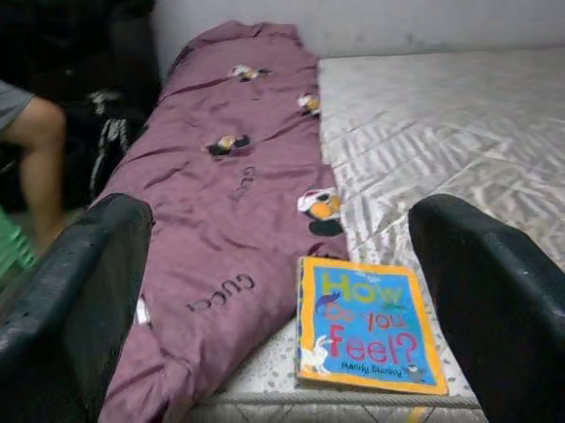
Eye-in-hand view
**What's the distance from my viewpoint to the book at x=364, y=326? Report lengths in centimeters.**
Somewhere near 47.1 cm.

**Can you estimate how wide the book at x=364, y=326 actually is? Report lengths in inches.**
6.2 in or so.

